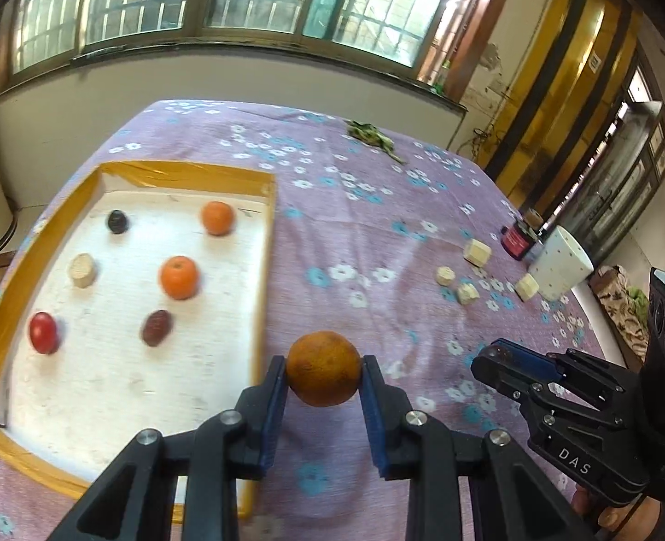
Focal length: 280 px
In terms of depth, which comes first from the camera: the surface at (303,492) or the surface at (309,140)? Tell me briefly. It's the surface at (303,492).
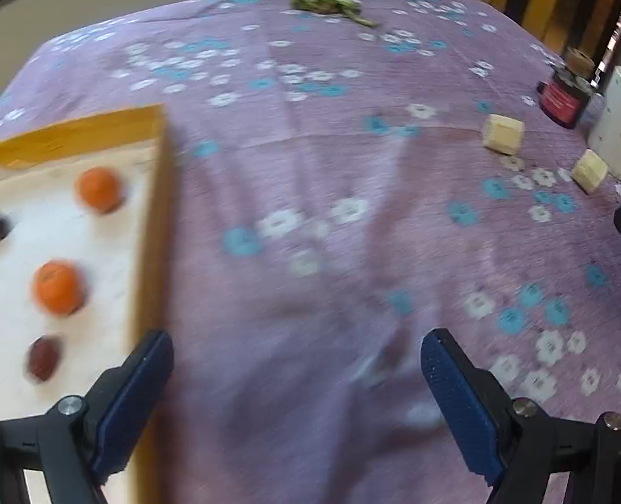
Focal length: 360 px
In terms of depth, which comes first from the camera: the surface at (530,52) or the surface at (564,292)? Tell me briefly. It's the surface at (564,292).
